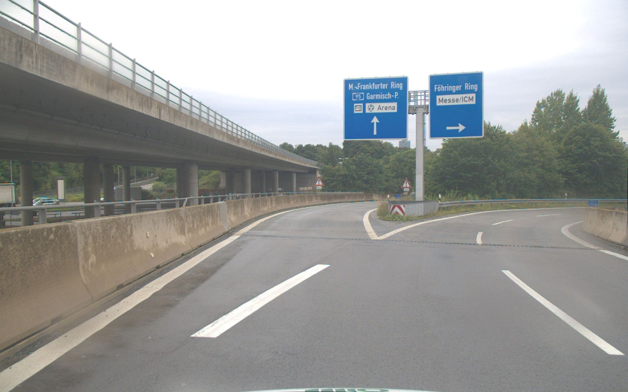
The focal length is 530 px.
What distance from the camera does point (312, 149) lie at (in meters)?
39.3

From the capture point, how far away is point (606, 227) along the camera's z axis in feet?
64.1

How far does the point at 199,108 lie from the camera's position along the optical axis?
30.0 meters

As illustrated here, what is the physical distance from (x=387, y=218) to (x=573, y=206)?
31.4 metres

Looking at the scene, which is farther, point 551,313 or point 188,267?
point 188,267

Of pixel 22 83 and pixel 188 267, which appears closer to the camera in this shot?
pixel 188 267

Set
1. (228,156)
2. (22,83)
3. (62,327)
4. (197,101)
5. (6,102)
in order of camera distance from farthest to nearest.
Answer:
(228,156)
(197,101)
(6,102)
(22,83)
(62,327)

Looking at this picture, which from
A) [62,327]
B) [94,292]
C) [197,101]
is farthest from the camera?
[197,101]

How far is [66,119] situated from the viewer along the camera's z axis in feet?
67.6

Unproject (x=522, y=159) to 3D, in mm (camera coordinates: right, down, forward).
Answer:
(20956, -3313, 54375)

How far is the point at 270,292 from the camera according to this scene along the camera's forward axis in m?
8.22

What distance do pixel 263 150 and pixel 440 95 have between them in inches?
1087

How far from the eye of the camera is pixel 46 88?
14270 millimetres

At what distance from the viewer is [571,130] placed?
204ft

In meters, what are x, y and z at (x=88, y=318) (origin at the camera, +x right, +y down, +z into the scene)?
(-2.75, 1.43, 6.31)

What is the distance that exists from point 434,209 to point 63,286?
3016 centimetres

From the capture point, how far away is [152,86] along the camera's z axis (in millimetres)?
21299

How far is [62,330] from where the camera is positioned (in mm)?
5743

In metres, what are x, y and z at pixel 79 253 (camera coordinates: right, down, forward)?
(-3.06, 0.75, 6.74)

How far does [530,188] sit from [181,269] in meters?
50.4

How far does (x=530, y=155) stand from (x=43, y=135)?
48.5 meters

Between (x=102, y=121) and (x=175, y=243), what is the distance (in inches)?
530

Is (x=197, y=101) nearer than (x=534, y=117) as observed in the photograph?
Yes
